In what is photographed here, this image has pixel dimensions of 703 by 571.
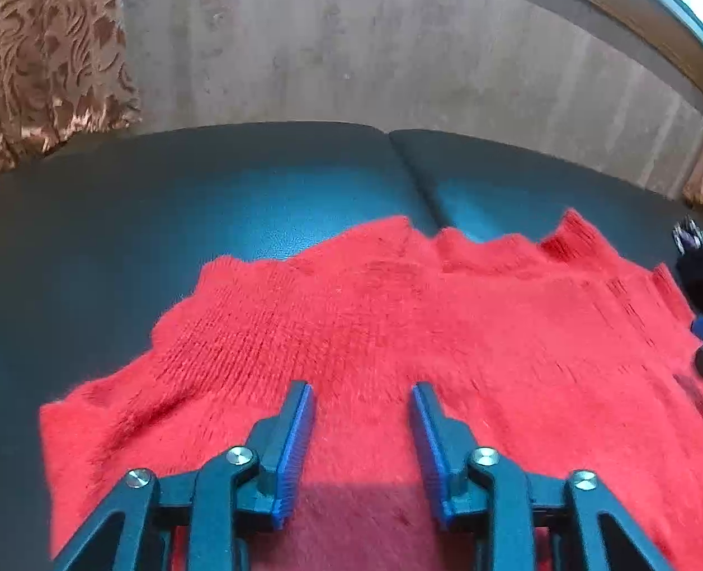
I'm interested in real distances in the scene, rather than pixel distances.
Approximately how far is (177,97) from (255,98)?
14.0 centimetres

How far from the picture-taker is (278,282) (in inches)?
6.63

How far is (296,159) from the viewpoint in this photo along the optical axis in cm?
28.4

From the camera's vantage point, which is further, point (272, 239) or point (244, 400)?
point (272, 239)

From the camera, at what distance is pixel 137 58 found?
387 millimetres

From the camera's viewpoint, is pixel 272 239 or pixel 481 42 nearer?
pixel 272 239

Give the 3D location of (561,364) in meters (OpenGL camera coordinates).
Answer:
(0.103, -0.039, -0.141)

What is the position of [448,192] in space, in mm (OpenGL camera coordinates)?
(84, 82, -280)

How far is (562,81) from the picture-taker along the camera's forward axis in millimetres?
472

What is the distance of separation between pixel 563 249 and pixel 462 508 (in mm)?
210

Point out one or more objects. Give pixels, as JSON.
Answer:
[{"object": "dark desk", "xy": [87, 221]}]

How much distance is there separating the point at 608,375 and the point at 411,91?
0.526 metres

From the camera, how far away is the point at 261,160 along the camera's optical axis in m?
0.278

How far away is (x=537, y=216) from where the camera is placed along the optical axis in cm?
28.4

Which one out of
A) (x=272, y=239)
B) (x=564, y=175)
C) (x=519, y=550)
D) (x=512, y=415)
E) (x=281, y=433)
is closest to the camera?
(x=519, y=550)

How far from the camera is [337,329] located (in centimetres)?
15.0

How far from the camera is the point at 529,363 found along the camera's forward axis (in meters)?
0.142

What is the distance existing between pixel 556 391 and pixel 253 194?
0.762 feet
